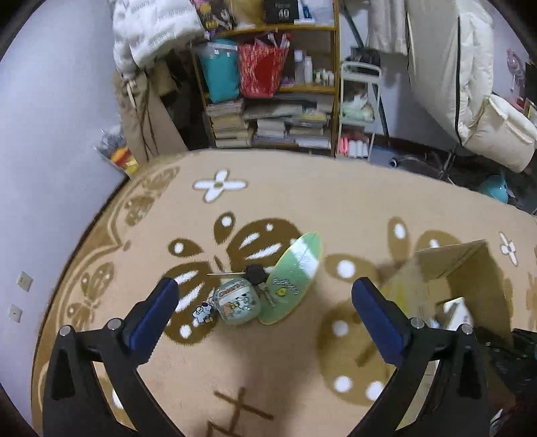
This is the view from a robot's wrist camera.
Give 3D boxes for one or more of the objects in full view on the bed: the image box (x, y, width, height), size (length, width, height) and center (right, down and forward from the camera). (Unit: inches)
1. green surfboard-shaped object: [258, 233, 64, 92]; [5.5, 2.1, 0.6]; [1.2, 3.1, 10.6] in

